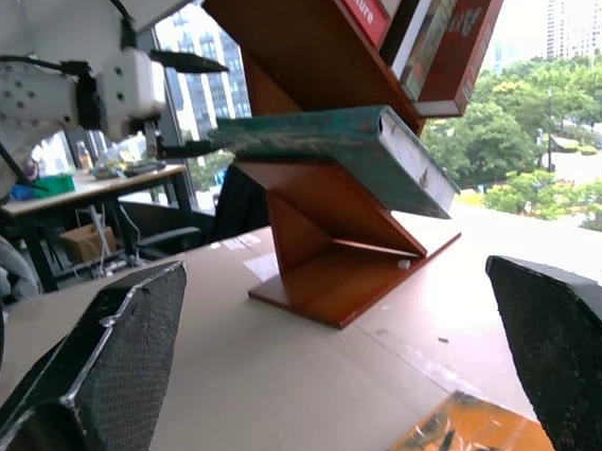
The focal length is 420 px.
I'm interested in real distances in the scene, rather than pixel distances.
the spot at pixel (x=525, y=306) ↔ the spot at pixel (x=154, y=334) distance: 0.075 m
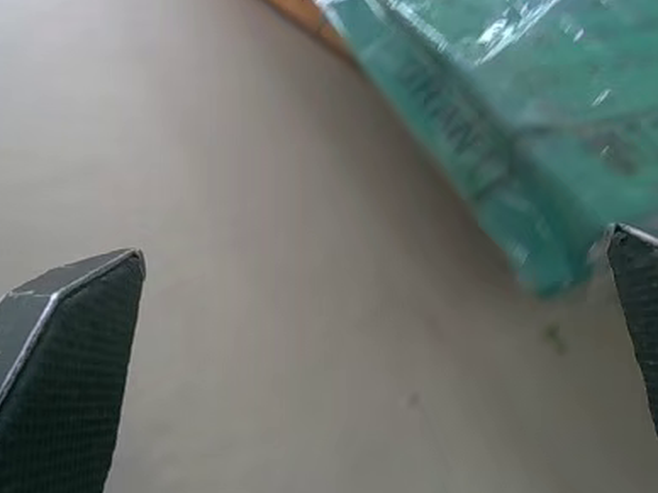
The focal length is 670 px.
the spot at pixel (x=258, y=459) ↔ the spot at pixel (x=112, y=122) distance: 0.101 m
